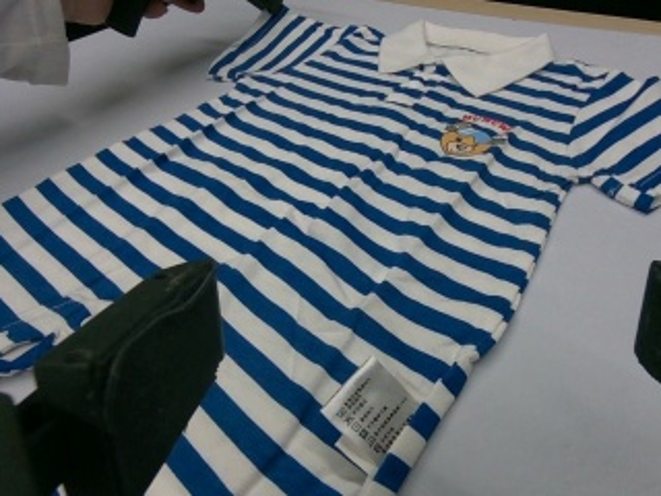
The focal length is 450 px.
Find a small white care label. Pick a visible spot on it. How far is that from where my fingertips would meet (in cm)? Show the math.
Where the fingertips would meet: pixel (423, 273), depth ~ 11.2 cm
Small white care label: pixel (370, 408), depth ~ 14.4 cm
Forward = object depth - fingertip depth = 14.4 - 11.2 = 3.2 cm
Right of the fingertips ~ -1.4 cm
Down from the fingertips ~ 4.5 cm
Total distance = sqrt(forward**2 + right**2 + down**2) = sqrt(3.2**2 + (-1.4)**2 + 4.5**2) = 5.7 cm
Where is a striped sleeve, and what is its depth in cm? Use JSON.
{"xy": [651, 131], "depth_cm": 25.7}
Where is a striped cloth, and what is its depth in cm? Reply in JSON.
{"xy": [364, 184], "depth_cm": 24.7}
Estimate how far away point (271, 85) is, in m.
0.350
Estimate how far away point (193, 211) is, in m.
0.245
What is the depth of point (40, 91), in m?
0.384
